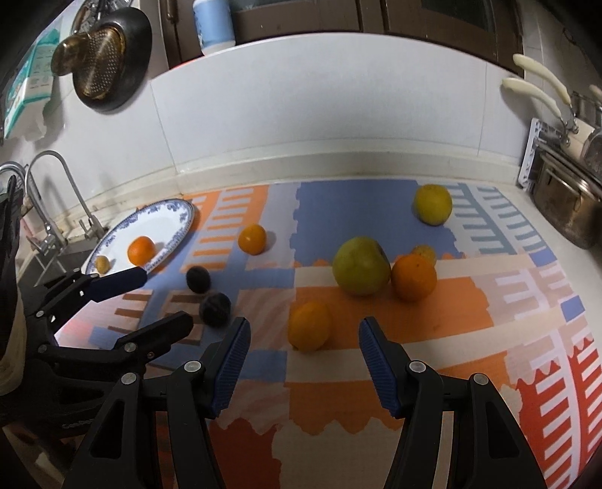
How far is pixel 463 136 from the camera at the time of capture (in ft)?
0.990

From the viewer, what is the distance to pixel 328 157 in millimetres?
349

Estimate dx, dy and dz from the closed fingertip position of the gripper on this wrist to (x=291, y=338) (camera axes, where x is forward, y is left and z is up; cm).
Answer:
(2.7, 1.0, -1.9)

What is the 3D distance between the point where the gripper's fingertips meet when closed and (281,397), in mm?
62

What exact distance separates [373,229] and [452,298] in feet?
0.392

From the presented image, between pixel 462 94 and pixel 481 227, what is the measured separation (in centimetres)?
23.6

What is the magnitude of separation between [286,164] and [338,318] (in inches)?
10.90

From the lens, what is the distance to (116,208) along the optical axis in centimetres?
41.2

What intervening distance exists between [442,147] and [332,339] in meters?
0.373

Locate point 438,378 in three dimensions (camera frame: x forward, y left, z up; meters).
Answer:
(0.065, -0.048, -0.043)

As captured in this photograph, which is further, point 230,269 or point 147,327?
point 230,269

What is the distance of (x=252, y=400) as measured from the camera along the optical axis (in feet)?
0.453

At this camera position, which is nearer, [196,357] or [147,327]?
[147,327]

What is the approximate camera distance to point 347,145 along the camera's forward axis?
340 mm

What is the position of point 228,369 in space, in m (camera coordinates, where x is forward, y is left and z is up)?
(0.082, 0.030, -0.044)

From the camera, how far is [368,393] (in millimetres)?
135

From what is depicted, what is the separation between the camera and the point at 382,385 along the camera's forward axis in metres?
0.078

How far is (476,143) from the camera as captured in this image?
30.4 centimetres

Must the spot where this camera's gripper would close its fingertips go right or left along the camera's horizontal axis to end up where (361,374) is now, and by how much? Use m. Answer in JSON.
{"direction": "right", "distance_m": 0.039}

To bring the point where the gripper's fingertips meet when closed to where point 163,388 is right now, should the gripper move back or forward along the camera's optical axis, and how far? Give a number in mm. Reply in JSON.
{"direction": "back", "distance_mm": 66}

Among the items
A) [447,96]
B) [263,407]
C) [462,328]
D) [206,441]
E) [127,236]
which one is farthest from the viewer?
[127,236]

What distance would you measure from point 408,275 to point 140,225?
1.353ft

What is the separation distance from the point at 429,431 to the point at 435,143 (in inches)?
16.60

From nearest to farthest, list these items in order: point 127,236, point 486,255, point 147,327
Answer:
point 147,327 < point 486,255 < point 127,236

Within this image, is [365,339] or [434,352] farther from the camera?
[434,352]

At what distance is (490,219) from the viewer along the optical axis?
0.825 feet

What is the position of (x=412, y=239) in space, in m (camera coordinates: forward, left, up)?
(0.240, -0.121, 0.021)
